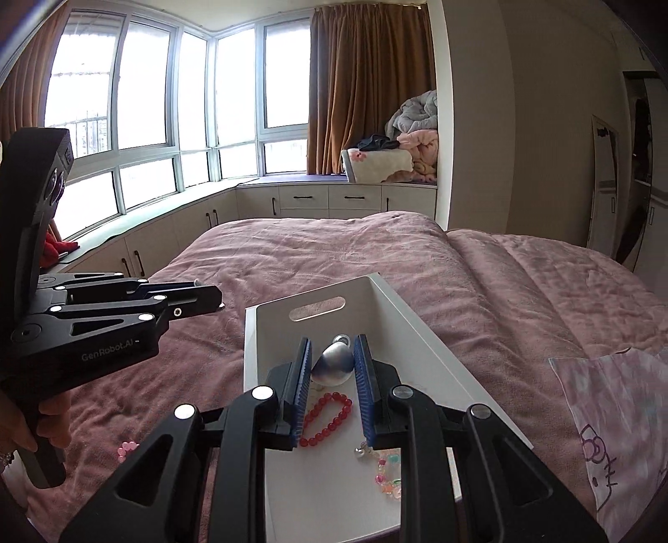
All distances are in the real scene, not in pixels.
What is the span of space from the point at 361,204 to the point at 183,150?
1.68m

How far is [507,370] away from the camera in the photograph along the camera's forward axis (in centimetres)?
25.0

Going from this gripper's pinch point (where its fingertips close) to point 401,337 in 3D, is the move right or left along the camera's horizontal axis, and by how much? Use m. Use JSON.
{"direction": "right", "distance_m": 0.076}

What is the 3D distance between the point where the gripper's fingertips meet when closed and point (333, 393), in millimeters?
199

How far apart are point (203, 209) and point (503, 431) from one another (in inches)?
66.43

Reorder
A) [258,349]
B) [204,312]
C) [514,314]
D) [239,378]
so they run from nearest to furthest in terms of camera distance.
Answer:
[204,312], [258,349], [239,378], [514,314]

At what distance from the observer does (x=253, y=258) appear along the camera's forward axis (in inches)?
24.99

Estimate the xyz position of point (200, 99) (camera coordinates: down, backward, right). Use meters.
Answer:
(-1.801, -1.866, -1.348)

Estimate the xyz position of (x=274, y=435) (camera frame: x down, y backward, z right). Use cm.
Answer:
(4.6, -6.3, -1.7)

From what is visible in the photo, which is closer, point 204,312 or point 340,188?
point 204,312

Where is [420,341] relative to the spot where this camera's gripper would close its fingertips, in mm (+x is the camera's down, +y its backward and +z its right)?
(25, -102, 82)

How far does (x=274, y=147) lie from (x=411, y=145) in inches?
52.61

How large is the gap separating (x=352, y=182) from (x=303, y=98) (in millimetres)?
1114

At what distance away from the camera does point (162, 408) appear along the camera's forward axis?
0.863 ft

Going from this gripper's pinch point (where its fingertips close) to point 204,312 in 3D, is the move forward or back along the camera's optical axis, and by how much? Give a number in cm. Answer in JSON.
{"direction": "forward", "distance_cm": 2.0}

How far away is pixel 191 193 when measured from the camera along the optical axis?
164.2 centimetres

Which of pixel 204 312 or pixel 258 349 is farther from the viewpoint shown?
pixel 258 349

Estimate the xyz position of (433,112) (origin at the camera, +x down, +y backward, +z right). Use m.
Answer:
(-1.158, -1.433, 0.702)

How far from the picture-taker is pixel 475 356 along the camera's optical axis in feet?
0.91

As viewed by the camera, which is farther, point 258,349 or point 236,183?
point 236,183

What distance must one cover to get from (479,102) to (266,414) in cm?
152.9

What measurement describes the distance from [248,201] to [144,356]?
1889 mm

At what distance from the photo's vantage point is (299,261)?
0.62 meters

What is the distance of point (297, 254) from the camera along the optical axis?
65.3 cm

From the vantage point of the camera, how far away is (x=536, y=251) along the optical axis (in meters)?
0.67

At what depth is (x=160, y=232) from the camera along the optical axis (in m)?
1.08

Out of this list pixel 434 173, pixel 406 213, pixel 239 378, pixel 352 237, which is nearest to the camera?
pixel 239 378
